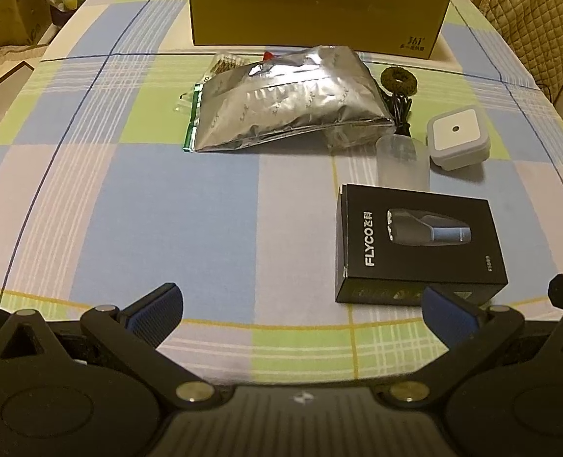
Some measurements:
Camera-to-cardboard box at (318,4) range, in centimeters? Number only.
38.8
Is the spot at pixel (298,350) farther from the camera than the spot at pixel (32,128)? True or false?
False.
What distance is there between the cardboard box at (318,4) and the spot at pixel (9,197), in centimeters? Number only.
41.6
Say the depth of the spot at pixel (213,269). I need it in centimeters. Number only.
27.9
